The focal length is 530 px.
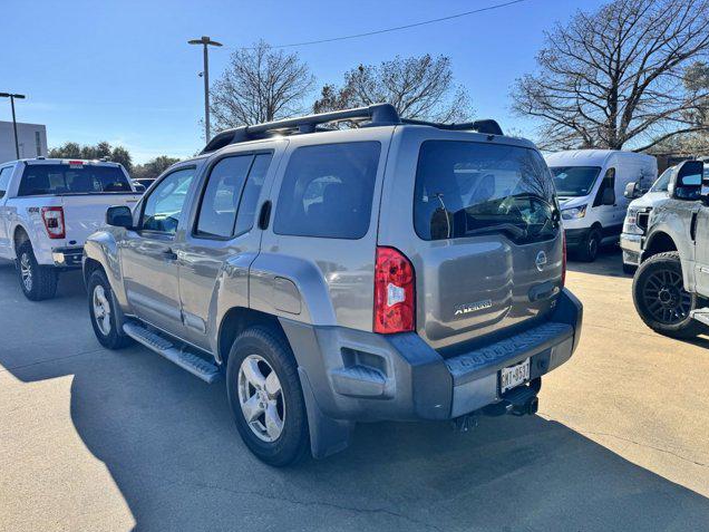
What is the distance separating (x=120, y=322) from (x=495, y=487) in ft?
12.3

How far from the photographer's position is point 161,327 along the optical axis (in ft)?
14.2

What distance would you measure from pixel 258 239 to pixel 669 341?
15.1 feet

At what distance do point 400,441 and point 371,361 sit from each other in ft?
3.79

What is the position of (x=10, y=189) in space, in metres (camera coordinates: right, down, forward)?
(-5.16, -1.15, 7.90)

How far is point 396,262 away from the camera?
8.11 ft

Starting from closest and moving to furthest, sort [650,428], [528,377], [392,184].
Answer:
[392,184] → [528,377] → [650,428]

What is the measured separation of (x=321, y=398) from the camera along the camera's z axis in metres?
2.69

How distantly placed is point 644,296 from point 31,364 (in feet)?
20.8

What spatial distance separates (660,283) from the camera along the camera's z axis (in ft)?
18.8

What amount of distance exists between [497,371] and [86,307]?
6.38 m

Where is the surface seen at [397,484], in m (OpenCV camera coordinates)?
(0.24, 1.23, 2.97)

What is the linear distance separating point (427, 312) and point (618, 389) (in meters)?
2.56

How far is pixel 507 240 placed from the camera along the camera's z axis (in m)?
2.95

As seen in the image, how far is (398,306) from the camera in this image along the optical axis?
2.49m

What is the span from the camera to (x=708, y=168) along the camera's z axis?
715 centimetres

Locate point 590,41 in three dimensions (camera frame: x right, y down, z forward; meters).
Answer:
(10.49, -9.97, 23.45)

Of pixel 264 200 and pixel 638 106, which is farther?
pixel 638 106

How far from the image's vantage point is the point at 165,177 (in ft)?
14.2

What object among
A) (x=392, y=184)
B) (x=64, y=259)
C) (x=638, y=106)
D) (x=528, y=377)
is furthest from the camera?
(x=638, y=106)

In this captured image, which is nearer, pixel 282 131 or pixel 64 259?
pixel 282 131

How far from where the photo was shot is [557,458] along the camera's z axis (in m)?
3.22

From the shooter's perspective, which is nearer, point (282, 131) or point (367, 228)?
point (367, 228)
